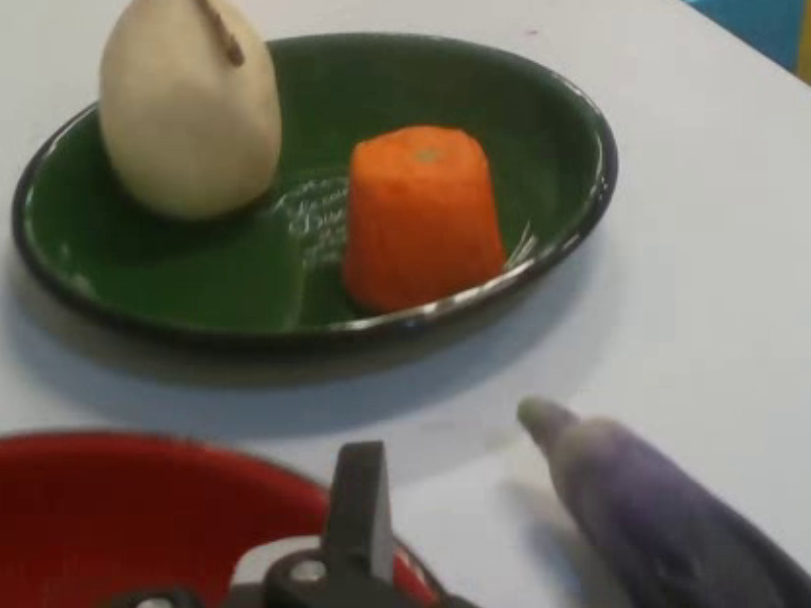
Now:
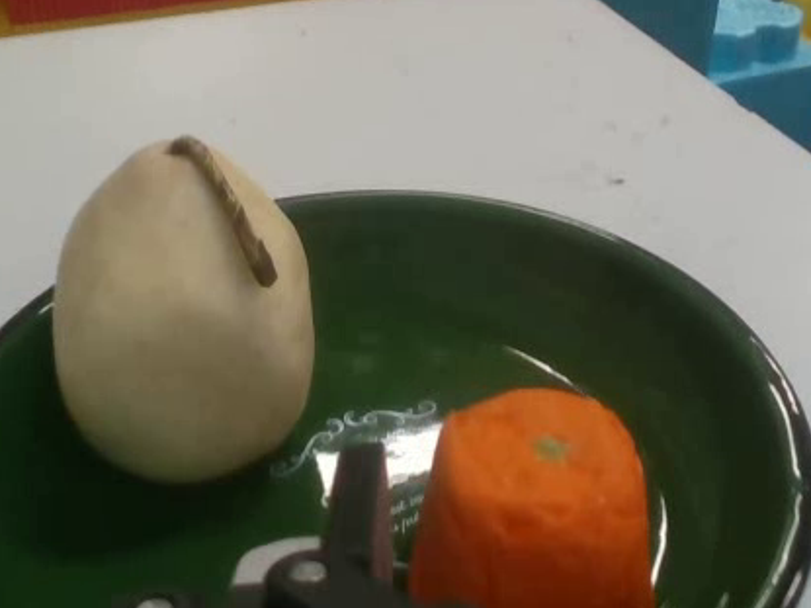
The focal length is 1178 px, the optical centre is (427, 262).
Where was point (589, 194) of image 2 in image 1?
[510, 42]
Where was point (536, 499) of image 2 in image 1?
[408, 176]
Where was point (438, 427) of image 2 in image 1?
hidden
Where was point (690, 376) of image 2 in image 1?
[551, 137]
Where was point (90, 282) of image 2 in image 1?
[121, 68]
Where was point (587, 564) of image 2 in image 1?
[441, 214]
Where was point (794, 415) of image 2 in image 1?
[608, 145]
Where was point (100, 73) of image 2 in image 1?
out of view
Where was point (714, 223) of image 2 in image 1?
[603, 56]
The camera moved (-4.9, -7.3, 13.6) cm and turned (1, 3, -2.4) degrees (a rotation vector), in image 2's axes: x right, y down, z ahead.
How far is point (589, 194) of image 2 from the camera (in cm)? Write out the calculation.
Same point in image 1: (510, 42)
Lens distortion: small
Corrected for the turn = (510, 42) rotated by (-1, -3, 2.4) degrees = (457, 66)
Parallax in x = 457 − 589 = -132 px
Pixels from centre = 457 − 427 = 30 px
Depth = (focal length × move right − pixels from centre × move ahead) ÷ parallax = (1178 × (-4.9) − 30 × 13.6) ÷ (-132) = (-5772.2 − 408) ÷ (-132) = -6180.2 ÷ (-132) = 46.8 cm
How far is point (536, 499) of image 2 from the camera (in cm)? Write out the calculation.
Same point in image 1: (408, 176)
Lens distortion: small
Corrected for the turn = (408, 176) rotated by (-1, -3, 2.4) degrees = (349, 194)
Parallax in y = 194 − 499 = -305 px
Pixels from centre = 194 − 262 = -68 px
Depth = (focal length × move down − pixels from centre × move ahead) ÷ parallax = (1178 × (-7.3) − (-68) × 13.6) ÷ (-305) = (-8599.4 − (-924.8)) ÷ (-305) = -7674.6 ÷ (-305) = 25.2 cm
